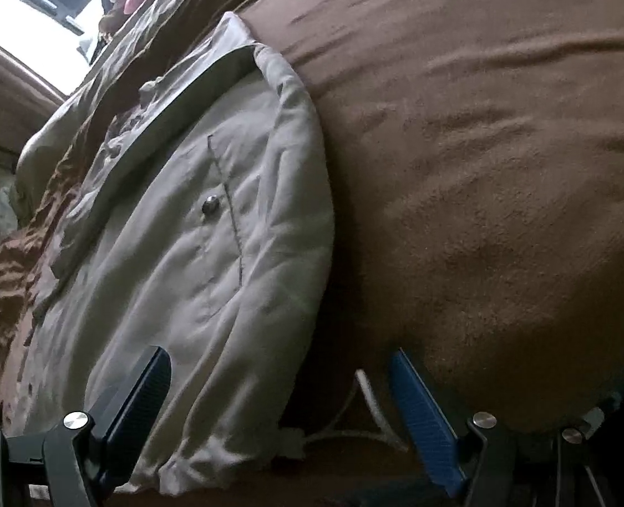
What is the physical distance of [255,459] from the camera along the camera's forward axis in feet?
0.334

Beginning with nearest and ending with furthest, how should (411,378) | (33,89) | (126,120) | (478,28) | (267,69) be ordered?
(411,378)
(478,28)
(267,69)
(126,120)
(33,89)

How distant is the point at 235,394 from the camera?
0.109 m

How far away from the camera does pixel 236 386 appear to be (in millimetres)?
110

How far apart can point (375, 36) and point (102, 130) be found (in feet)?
2.502

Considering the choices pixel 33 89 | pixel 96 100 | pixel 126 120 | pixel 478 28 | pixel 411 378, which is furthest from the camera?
pixel 33 89

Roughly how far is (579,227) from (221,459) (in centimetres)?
14.2

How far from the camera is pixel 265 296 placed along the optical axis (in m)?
0.120

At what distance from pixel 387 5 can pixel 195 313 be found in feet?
0.851

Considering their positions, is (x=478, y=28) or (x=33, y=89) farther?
(x=33, y=89)

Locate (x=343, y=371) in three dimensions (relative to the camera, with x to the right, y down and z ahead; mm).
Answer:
(11, 41, 119)

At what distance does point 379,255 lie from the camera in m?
0.135

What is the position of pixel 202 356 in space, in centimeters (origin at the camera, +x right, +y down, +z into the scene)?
(-4.2, 4.0, 12.8)

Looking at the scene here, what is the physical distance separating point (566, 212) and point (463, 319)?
0.171 ft

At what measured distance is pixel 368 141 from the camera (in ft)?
0.552

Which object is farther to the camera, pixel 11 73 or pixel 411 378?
pixel 11 73

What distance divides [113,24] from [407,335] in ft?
6.476

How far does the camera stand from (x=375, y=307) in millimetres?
126

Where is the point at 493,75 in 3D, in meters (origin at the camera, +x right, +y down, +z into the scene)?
(0.088, -0.085, 0.136)

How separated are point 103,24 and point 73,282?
179.0 cm

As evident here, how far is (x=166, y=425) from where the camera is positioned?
0.119 meters

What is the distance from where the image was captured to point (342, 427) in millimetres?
110

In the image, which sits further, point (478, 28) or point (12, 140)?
point (12, 140)
